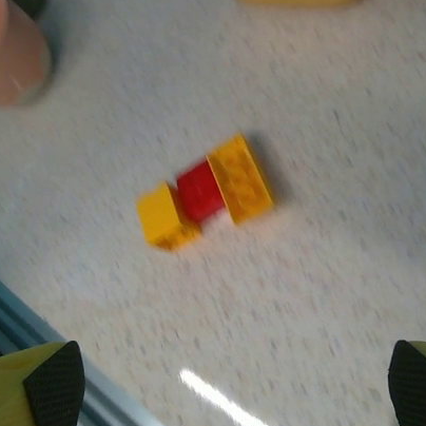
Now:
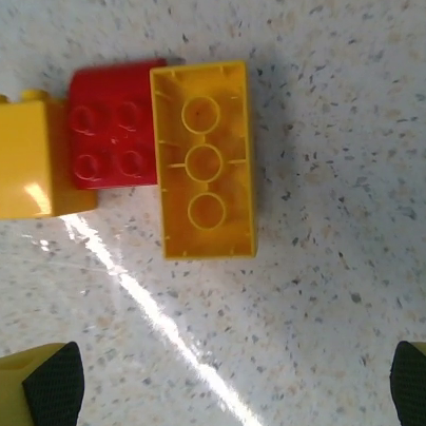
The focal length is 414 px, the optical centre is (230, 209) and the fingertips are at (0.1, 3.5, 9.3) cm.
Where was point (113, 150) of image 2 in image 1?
[201, 198]
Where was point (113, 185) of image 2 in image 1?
[205, 213]
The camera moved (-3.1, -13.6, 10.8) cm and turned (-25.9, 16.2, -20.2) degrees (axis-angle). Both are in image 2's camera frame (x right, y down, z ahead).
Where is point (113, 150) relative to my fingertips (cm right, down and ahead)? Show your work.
Match in image 1: (201, 198)
Lens distortion: small
Corrected for the turn = (201, 198) rotated by (25.9, -16.2, 20.2) degrees = (110, -46)
Shift in y = -46 - 150 = -196 px
Pixels from centre = -46 - 209 = -255 px
Depth = (focal length * move down - pixels from centre * move ahead) / shift = (414 * (-13.6) - (-255) * 10.8) / (-196) = (-5630.4 - (-2754)) / (-196) = -2876.4 / (-196) = 14.7 cm
Right of the camera = (x - centre x) * depth / focal length = (113 - 230) * 14.7 / 414 = -4.2 cm
Down from the camera = (y - centre y) * depth / focal length = (150 - 209) * 14.7 / 414 = -2.1 cm
From the fingertips = (right, down, depth) - fingertips = (-4.2, -2.1, 14.7) - (0.1, 3.5, 9.3) = (-4.3, -5.6, 5.4) cm
Between the fingers? no
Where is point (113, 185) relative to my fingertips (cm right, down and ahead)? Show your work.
Match in image 1: (205, 213)
Lens distortion: small
Corrected for the turn = (205, 213) rotated by (25.9, -16.2, 20.2) degrees = (110, -25)
Shift in y = -25 - 185 = -210 px
Pixels from centre = -25 - 209 = -234 px
Depth = (focal length * move down - pixels from centre * move ahead) / shift = (414 * (-13.6) - (-234) * 10.8) / (-210) = (-5630.4 - (-2527.2)) / (-210) = -3103.2 / (-210) = 14.8 cm
Right of the camera = (x - centre x) * depth / focal length = (113 - 230) * 14.8 / 414 = -4.2 cm
Down from the camera = (y - centre y) * depth / focal length = (185 - 209) * 14.8 / 414 = -0.9 cm
From the fingertips = (right, down, depth) - fingertips = (-4.2, -0.9, 14.8) - (0.1, 3.5, 9.3) = (-4.3, -4.4, 5.5) cm
Between the fingers? no
